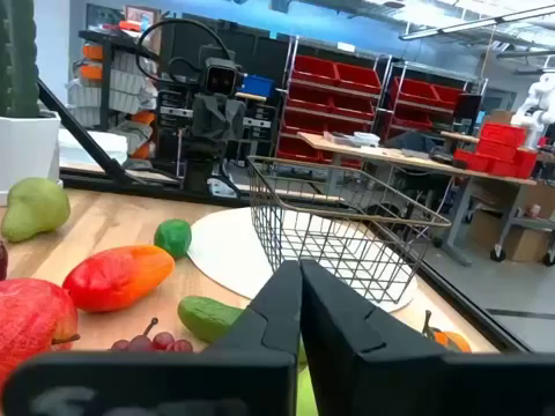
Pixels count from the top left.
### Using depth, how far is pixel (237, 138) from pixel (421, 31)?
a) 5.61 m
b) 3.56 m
a) 5.61 m

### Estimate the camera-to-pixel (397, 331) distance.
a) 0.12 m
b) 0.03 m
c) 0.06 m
c) 0.06 m

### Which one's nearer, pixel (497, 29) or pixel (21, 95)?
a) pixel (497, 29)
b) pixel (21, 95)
b) pixel (21, 95)

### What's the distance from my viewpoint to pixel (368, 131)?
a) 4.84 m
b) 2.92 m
a) 4.84 m

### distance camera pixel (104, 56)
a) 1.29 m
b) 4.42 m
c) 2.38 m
c) 2.38 m

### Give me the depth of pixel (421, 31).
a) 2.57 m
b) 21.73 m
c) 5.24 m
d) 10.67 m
c) 5.24 m

